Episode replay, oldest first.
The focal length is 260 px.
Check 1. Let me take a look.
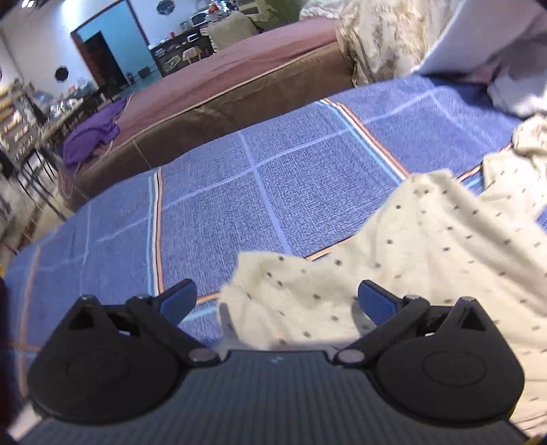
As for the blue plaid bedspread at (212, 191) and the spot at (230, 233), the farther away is the blue plaid bedspread at (212, 191).
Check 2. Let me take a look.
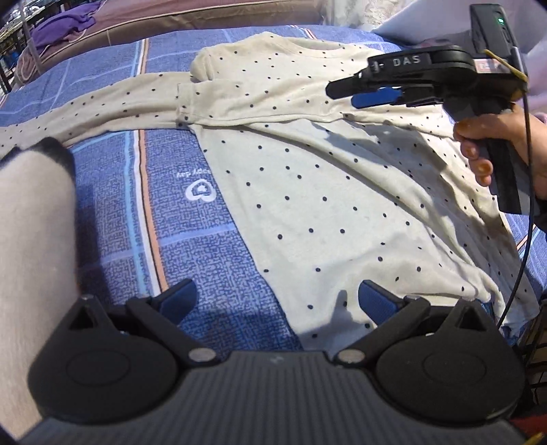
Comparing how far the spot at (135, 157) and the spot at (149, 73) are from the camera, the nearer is the spot at (135, 157).
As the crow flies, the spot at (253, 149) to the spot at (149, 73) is 22.3 cm.
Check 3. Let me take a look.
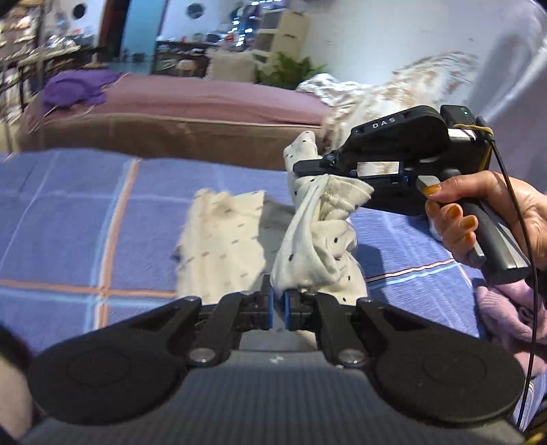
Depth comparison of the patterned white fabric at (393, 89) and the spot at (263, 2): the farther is the spot at (263, 2).
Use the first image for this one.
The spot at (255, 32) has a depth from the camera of 165.3 cm.
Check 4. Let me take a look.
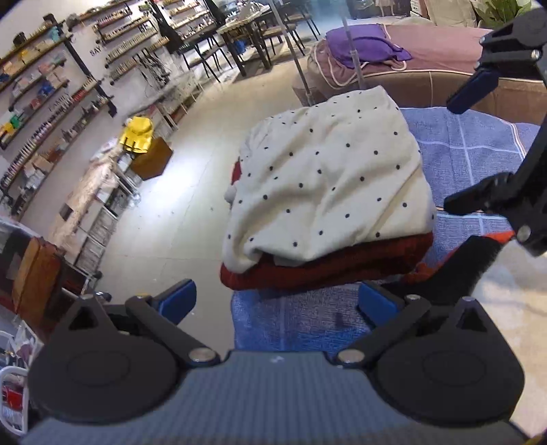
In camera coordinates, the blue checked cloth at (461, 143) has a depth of 42.9 cm.
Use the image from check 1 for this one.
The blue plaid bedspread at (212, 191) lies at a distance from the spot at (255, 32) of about 199.1 cm.
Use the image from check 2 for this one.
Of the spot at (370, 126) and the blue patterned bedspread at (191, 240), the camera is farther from the spot at (370, 126).
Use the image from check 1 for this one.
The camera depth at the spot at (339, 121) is 34.5 cm.
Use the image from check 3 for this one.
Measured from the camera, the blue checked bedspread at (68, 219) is 23.4 cm away.
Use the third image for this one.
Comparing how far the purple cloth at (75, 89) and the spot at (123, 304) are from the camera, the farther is the purple cloth at (75, 89).
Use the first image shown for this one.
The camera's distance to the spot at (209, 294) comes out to 24.3 cm.
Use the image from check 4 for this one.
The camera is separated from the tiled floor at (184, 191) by 180.8 cm.
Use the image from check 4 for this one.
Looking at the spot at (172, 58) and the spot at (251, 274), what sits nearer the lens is the spot at (251, 274).
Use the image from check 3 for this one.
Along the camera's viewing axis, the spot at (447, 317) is 29.0 cm out.
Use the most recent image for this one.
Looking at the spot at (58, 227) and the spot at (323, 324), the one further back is the spot at (58, 227).
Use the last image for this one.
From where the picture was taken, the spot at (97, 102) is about 180.1 cm away.
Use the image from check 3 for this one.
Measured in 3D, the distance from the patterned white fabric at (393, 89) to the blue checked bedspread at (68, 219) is 105.0 cm.
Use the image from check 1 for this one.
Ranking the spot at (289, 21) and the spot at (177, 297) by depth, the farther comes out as the spot at (289, 21).
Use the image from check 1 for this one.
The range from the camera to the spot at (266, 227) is 27.6 cm.
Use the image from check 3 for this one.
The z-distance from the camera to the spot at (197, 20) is 320.4 cm.
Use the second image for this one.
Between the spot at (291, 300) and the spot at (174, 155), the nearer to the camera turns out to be the spot at (291, 300).
